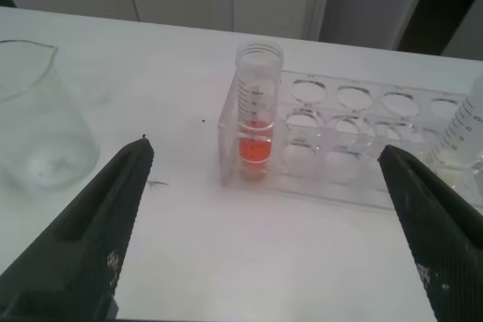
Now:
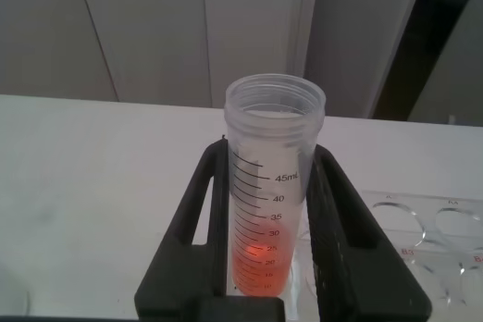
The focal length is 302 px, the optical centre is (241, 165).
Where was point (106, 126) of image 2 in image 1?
[140, 41]
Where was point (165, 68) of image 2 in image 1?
[187, 10]
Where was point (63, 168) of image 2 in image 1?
[108, 70]
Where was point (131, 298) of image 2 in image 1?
[162, 152]
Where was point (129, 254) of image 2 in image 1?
[159, 127]
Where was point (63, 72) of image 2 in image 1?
[90, 9]
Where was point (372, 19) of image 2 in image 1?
out of view
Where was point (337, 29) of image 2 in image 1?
out of view
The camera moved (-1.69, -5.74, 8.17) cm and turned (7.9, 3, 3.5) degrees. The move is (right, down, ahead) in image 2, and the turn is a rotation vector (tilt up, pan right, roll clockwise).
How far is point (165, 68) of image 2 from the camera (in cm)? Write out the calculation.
In image 1: (187, 10)
Lens distortion: small
Without the rotation = (187, 10) rotated by (-7.9, -3, -3.5) degrees = (166, 62)
Disparity in y = 62 - 68 = -6 px, too small to triangulate
Estimated depth ≈ 112.5 cm
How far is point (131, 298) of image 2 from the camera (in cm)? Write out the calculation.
In image 1: (162, 152)
Lens distortion: small
Without the rotation = (162, 152) rotated by (-7.9, -3, -3.5) degrees = (145, 199)
Disparity in y = 199 - 298 = -99 px
Pixels from centre = 199 - 165 = 34 px
Depth = (focal length * move down - pixels from centre * move ahead) / disparity = (302 * (-5.74) - 34 * 8.17) / (-99) = (-1733.48 - 277.78) / (-99) = -2011.26 / (-99) = 20.3 cm
